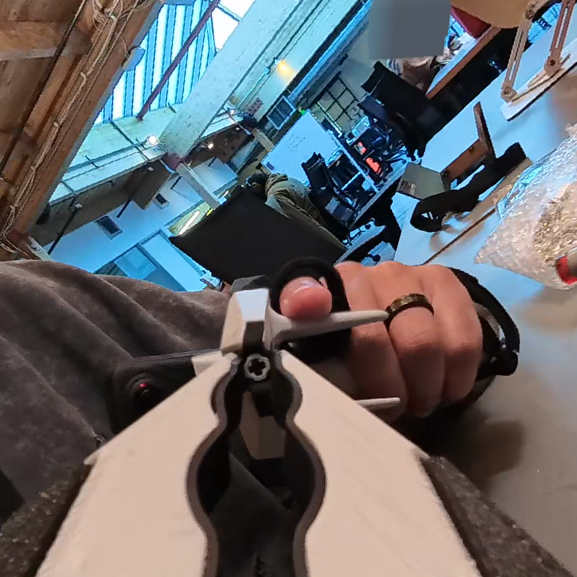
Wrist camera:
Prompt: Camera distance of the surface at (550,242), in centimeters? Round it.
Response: 40 cm

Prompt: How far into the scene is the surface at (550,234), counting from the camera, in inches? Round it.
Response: 16 in

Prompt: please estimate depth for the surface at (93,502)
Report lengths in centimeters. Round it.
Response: 8 cm

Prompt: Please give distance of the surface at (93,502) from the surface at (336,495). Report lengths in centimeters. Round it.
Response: 4 cm

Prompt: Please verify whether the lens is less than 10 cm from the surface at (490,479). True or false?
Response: false

